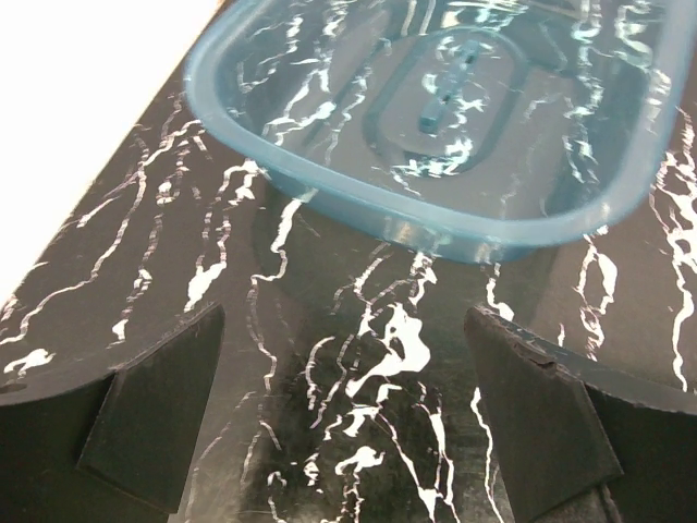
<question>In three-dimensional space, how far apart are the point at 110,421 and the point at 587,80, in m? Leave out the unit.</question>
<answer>0.391</answer>
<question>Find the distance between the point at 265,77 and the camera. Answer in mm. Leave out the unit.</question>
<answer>348</answer>
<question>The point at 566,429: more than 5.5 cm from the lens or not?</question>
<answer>yes</answer>
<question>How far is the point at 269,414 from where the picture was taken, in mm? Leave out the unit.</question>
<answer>216</answer>
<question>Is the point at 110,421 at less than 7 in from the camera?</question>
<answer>yes</answer>
